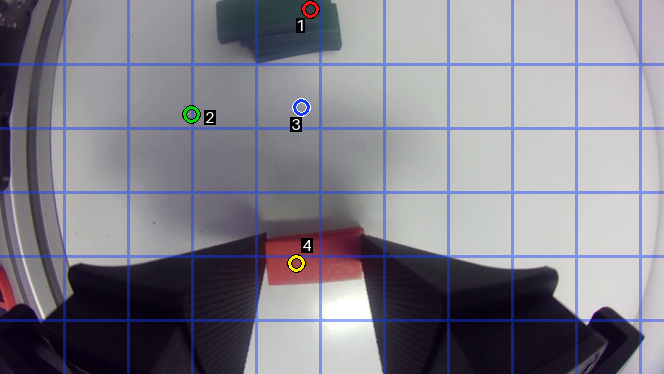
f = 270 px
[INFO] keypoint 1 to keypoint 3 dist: 4.6 centimeters
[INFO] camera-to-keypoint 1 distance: 9.2 centimeters
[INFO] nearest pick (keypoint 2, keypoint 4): keypoint 2
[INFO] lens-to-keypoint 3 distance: 12.2 centimeters
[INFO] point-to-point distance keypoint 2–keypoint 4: 9.4 centimeters
